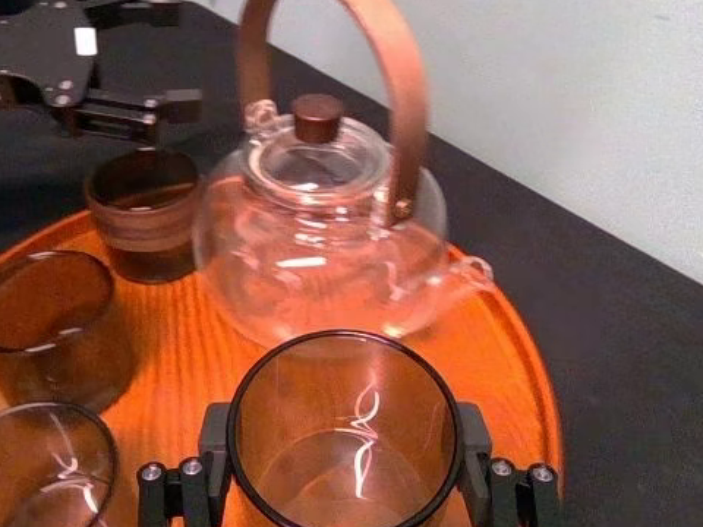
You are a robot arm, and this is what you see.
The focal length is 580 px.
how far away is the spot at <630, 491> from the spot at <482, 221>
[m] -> 0.208 metres.
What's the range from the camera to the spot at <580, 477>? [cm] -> 28.1 centimetres.
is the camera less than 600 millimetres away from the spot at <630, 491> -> Yep.
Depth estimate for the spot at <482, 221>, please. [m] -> 0.429 metres.
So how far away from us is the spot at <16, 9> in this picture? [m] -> 0.877 metres.
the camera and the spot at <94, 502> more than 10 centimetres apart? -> Yep.
